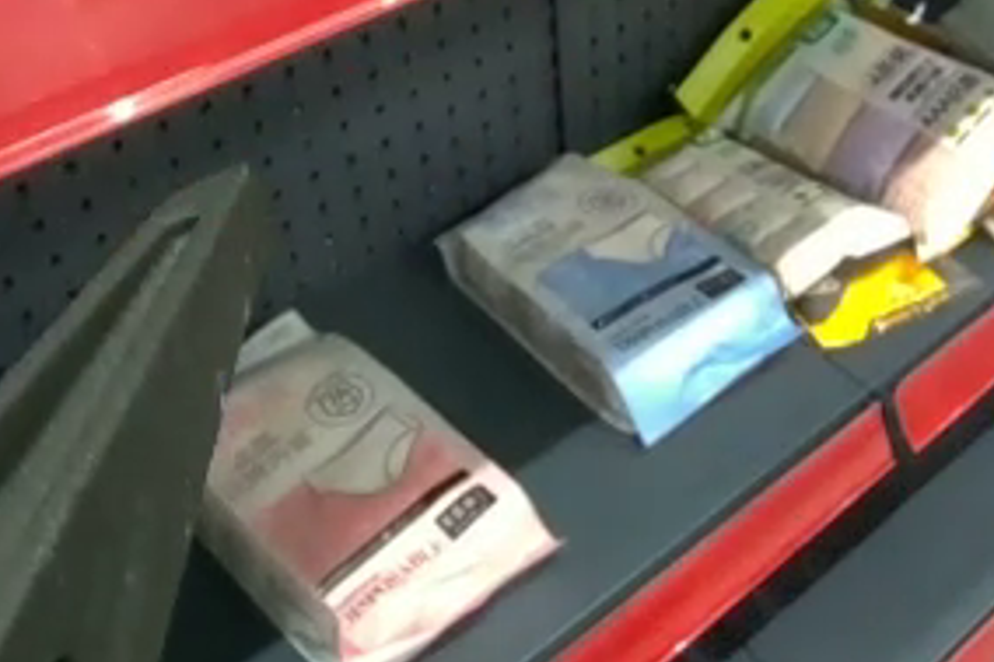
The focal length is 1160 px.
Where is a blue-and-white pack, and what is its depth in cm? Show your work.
Location: (631, 299)
Edge pixels: (549, 365), (684, 218)
Apparent size = sqrt((684 - 549)**2 + (365 - 218)**2) = 200 px
Physical size ~ 12.7 cm
Depth = focal length * physical size / apparent size = 1160 * 12.7 / 200 = 73.7 cm
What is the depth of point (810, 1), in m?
0.850
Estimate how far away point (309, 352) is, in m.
0.673
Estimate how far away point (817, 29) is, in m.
0.824
